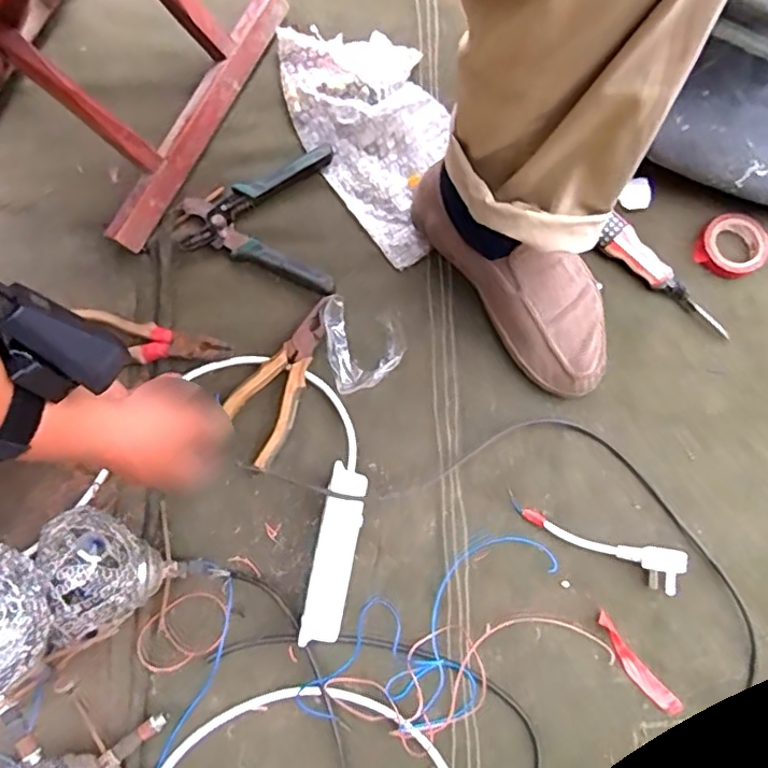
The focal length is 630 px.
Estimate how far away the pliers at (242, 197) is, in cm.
62.7
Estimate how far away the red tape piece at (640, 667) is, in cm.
55.1
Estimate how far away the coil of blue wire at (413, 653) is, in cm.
53.7
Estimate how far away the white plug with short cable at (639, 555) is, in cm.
56.3
